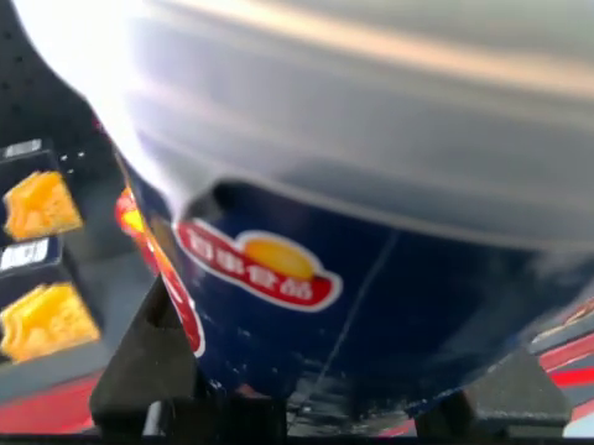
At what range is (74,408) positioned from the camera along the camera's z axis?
1.060 feet

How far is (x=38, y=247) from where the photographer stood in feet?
0.933

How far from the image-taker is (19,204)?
39.9 cm

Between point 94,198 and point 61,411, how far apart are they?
25.5cm

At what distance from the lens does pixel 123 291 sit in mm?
387

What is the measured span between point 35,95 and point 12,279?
0.263 metres

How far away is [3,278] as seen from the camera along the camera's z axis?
270mm

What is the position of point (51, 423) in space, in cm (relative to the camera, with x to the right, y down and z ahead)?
(-20.5, 16.8, 32.1)

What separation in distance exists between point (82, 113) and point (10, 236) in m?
0.164

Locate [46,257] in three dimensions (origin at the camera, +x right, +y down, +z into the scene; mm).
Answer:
(-180, 25, 279)

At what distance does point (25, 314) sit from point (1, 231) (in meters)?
0.164

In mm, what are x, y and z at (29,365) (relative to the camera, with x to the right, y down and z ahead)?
(-228, 122, 327)

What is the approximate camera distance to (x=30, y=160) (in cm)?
38.1

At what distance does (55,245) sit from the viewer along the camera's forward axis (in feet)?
0.944

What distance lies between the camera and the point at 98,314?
1.147 feet

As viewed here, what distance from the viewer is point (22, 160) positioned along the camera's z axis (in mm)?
378
